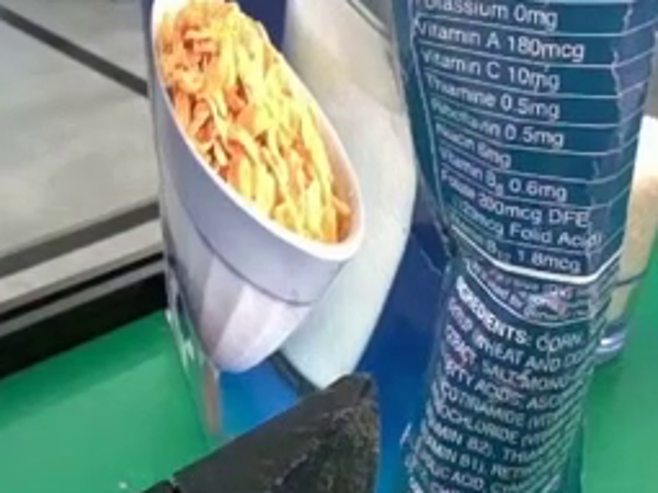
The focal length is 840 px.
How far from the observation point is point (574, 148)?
0.12 metres

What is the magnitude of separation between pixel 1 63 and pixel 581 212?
11.625 ft

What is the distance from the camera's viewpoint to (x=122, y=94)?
3193mm

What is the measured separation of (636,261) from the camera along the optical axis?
0.32m

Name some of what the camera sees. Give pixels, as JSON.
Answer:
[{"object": "cereal box", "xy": [470, 181]}]

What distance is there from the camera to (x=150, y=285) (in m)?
0.38

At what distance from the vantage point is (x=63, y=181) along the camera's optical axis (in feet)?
8.76

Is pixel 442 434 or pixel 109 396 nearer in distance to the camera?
pixel 442 434

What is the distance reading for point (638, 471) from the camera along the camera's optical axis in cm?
29.2

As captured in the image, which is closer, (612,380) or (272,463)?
(272,463)

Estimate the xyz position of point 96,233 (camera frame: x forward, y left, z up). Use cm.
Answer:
(241.0, 58.9, 3.2)

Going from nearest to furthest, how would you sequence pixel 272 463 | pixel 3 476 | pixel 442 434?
pixel 272 463 < pixel 442 434 < pixel 3 476

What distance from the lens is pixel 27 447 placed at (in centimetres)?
31.8

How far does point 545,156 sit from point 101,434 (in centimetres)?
24.2

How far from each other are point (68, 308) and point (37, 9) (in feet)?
12.29

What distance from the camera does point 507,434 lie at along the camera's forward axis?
14.6cm

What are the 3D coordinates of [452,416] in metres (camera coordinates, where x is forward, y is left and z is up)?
(0.149, -0.022, -0.031)

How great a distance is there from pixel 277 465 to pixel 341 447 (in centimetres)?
1.2
